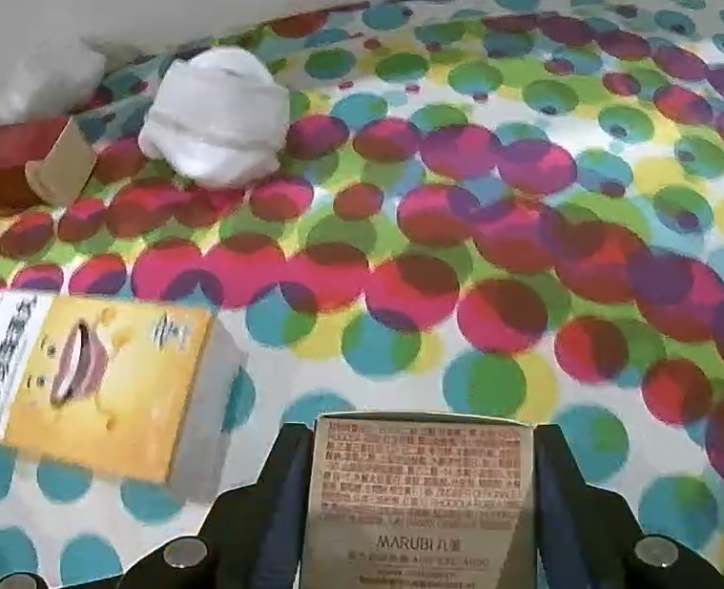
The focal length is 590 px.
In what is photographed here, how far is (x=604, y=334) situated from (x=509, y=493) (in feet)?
0.291

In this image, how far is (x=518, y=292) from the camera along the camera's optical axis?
0.185 meters

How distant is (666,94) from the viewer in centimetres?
22.8

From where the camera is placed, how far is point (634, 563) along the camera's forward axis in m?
0.068

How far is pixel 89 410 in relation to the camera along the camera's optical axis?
147 mm

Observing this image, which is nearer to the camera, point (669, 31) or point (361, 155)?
point (361, 155)

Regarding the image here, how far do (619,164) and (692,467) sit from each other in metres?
0.120

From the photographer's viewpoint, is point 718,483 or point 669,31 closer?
point 718,483

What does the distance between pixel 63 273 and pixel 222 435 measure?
102 mm

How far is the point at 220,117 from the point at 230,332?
76mm

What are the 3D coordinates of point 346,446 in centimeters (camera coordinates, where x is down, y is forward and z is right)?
(2.9, 11.1, -0.3)

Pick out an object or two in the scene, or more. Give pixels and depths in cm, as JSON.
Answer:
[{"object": "polka-dot tablecloth", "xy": [521, 235], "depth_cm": 19.7}, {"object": "silver Marubi box", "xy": [421, 526], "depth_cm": 10.1}]

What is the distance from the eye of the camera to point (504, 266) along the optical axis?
0.626 ft

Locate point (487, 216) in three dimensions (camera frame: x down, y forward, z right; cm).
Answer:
(-2.8, 20.4, 4.4)

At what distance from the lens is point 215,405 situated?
0.166 m

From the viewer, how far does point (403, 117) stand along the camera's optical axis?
0.237 m

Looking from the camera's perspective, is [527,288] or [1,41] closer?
[527,288]

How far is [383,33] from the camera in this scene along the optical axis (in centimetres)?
27.1
